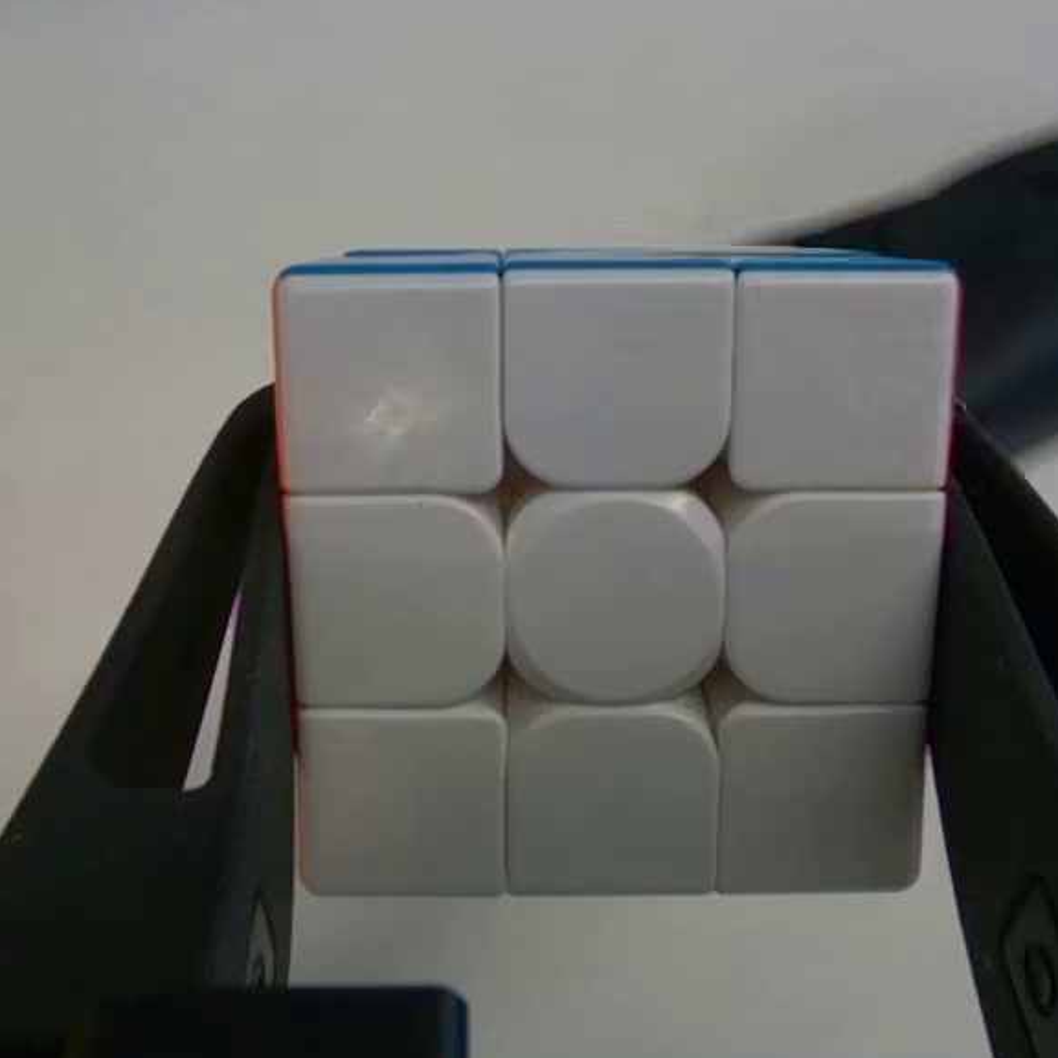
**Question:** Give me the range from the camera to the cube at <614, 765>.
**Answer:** 4.4in

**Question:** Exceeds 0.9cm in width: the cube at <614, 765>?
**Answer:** yes

